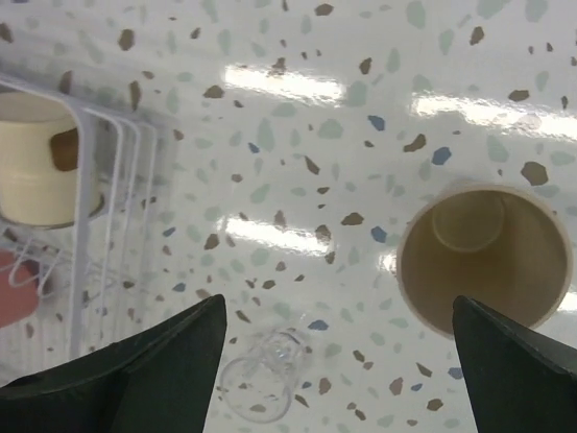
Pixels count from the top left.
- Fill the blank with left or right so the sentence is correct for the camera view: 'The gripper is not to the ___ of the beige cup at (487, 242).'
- Right.
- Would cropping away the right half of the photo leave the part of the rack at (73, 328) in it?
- Yes.
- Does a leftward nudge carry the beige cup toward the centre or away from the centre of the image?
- Toward the centre.
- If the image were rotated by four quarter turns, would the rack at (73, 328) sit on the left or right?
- Left.
